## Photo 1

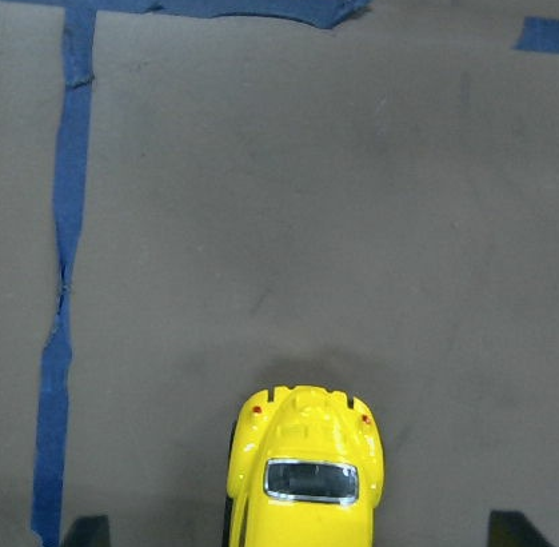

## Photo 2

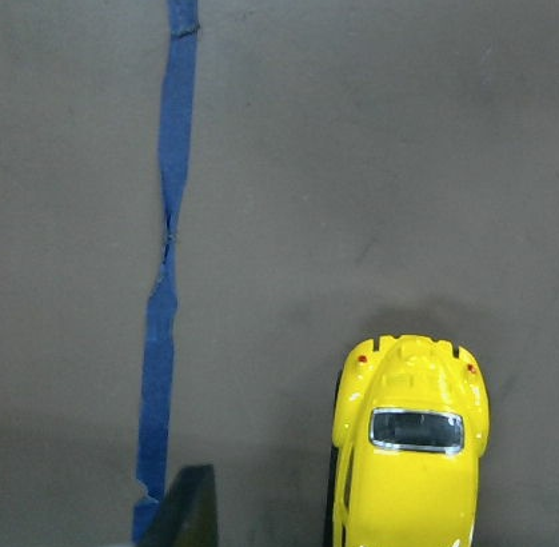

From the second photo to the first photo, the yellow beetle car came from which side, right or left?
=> right
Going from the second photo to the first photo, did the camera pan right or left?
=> right
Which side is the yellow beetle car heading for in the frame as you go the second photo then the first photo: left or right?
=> left
